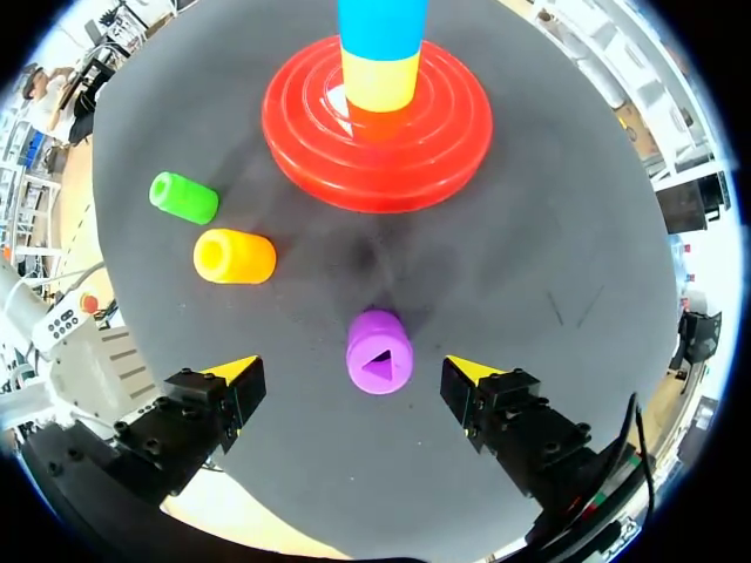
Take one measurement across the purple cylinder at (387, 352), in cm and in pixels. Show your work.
Real size: about 2.9 cm
Edges: (346, 352), (413, 352)
Apparent size = 413 - 346 = 67 px
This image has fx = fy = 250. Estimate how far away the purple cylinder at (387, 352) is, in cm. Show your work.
Distance from the camera = focal length * real size / apparent size = 250 * 2.9 / 67 = 10.8 cm
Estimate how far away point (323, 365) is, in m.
0.158
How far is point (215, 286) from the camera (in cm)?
16.2
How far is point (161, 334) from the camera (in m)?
0.164
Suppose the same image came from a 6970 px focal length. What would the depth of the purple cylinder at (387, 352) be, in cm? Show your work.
Distance from the camera = focal length * real size / apparent size = 6970 * 2.9 / 67 = 301.7 cm
